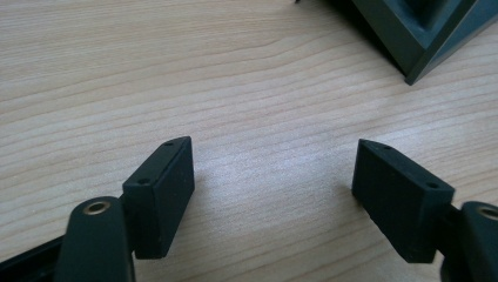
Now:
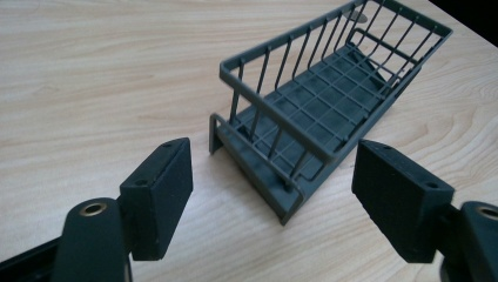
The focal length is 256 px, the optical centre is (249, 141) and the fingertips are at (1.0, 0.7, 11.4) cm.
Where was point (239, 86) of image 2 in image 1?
out of view
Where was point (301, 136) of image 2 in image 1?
out of view
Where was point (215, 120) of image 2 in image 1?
out of view
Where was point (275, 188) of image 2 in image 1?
[408, 20]
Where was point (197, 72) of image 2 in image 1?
out of view
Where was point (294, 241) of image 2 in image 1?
[430, 105]
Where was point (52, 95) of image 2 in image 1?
out of view
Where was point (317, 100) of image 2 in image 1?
out of view
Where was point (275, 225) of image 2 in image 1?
[397, 83]
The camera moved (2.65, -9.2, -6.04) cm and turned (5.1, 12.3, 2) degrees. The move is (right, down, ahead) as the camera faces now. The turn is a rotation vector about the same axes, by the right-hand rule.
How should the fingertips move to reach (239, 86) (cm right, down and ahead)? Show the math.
In image 1: out of view, so can't triangulate
Depth ≈ 17.1 cm
Right of the camera = (x - centre x) * depth / focal length = (239 - 249) * 17.1 / 256 = -0.7 cm
Down from the camera = (y - centre y) * depth / focal length = (86 - 141) * 17.1 / 256 = -3.7 cm
Offset = (right, down, depth) - fingertips = (-0.7, -3.7, 17.1) - (1.0, 0.7, 11.4) = (-1.7, -4.4, 5.7) cm
Between the fingers? no
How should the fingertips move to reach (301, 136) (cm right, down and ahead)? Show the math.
In image 1: out of view, so can't triangulate
Depth ≈ 15.5 cm
Right of the camera = (x - centre x) * depth / focal length = (301 - 249) * 15.5 / 256 = 3.1 cm
Down from the camera = (y - centre y) * depth / focal length = (136 - 141) * 15.5 / 256 = -0.3 cm
Offset = (right, down, depth) - fingertips = (3.1, -0.3, 15.5) - (1.0, 0.7, 11.4) = (2.1, -1.0, 4.1) cm
Between the fingers? no
